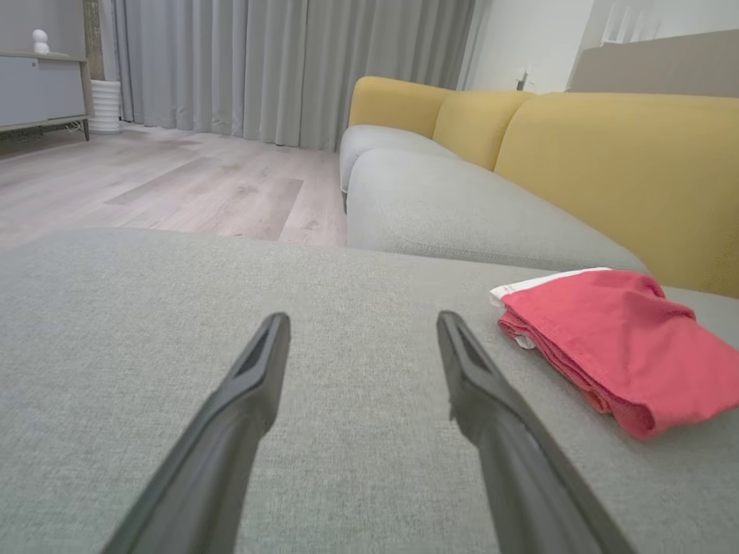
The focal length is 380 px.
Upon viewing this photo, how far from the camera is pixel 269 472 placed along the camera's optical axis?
0.579 ft

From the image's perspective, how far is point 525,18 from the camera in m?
2.281

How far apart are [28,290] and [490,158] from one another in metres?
1.748

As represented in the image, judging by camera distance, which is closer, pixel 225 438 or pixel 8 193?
pixel 225 438

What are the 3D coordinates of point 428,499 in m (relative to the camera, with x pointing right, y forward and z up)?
(0.029, 0.177, -0.108)

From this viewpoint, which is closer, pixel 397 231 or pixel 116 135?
pixel 397 231

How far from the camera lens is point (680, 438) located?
23.7 centimetres

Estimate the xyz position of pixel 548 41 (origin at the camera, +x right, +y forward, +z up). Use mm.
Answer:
(926, 1978, 1219)

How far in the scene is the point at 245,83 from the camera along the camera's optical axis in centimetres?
334.7

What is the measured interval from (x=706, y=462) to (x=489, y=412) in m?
0.250

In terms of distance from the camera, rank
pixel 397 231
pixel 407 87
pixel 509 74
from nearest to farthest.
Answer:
pixel 397 231, pixel 509 74, pixel 407 87

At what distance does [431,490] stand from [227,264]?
0.911 ft

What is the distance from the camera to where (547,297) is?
11.68 inches

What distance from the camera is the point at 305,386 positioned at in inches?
8.94

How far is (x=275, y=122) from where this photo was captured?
3.507m

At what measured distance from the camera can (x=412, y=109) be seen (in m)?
2.716

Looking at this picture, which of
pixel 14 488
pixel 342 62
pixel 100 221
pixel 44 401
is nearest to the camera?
pixel 14 488

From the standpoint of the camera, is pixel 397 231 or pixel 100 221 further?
pixel 100 221

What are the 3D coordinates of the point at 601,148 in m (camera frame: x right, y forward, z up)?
(0.615, 1.011, 0.340)

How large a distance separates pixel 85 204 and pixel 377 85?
6.609 feet

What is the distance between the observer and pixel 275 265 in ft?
1.235

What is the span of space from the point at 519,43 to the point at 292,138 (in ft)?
6.779

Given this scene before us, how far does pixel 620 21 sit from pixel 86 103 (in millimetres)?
3005
